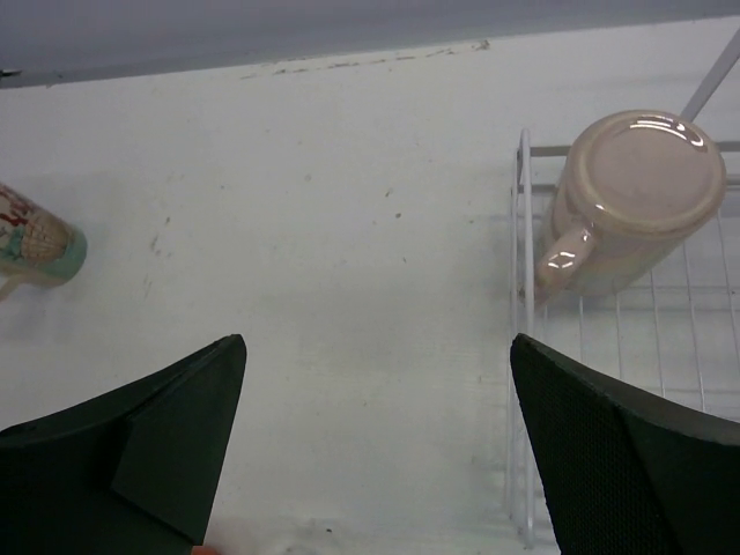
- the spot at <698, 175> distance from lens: 24.2 cm.
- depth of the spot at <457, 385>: 38.9 cm.
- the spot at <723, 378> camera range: 35.3 cm.
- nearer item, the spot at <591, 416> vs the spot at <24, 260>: The spot at <591, 416>.
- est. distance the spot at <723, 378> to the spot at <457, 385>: 20.7 cm.
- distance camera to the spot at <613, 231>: 24.9 cm.
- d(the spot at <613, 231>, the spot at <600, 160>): 4.2 cm.
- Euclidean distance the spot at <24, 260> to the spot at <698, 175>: 55.1 cm.
